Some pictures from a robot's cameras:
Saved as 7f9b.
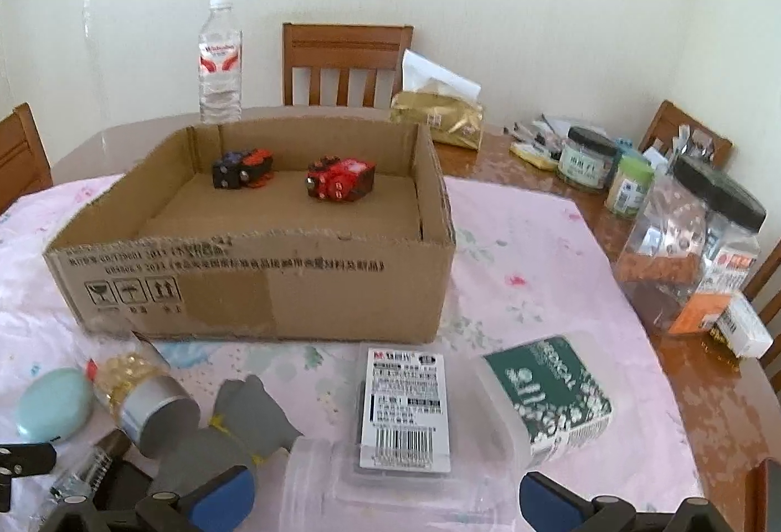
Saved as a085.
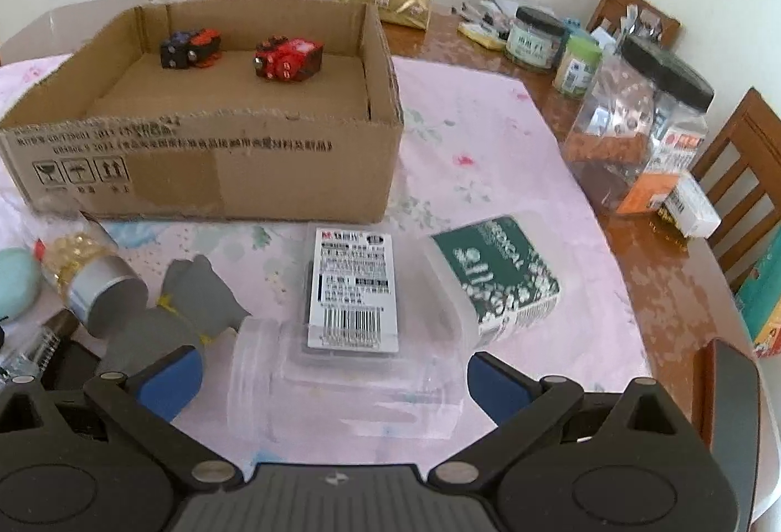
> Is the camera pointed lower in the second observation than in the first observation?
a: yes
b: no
a
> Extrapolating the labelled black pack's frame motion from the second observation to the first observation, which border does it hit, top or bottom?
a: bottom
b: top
a
